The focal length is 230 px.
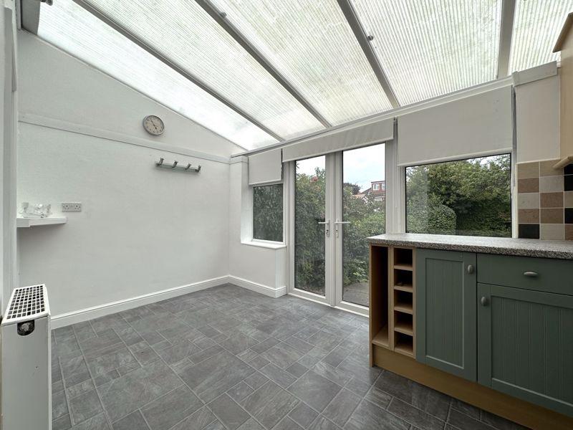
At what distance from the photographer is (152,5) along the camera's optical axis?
194cm

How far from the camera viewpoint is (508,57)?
1669 mm

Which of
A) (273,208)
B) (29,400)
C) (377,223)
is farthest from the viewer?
(273,208)

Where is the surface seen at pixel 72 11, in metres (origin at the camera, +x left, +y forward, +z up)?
(2.01, 2.14, 1.91)

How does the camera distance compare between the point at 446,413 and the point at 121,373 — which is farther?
the point at 121,373

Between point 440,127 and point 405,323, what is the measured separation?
1.69 m

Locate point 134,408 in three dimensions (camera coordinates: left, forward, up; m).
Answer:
(0.94, 1.40, -1.19)

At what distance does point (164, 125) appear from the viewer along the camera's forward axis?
3240 mm

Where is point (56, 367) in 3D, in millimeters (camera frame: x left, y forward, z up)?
(1772, 1756, -1175)

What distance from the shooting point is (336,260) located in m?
2.88

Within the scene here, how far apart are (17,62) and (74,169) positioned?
1075 mm

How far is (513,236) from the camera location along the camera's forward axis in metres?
1.78

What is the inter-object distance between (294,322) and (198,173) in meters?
2.58

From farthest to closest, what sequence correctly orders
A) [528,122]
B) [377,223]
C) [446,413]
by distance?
1. [377,223]
2. [528,122]
3. [446,413]

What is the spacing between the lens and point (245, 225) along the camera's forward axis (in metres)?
3.83

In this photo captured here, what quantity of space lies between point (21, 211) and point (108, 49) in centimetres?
189

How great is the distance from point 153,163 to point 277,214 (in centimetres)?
187

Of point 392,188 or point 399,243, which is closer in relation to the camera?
point 399,243

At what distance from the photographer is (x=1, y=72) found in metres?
0.99

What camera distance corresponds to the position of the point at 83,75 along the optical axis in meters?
2.65

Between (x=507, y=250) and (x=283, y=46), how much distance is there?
2242mm

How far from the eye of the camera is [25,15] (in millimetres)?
2189
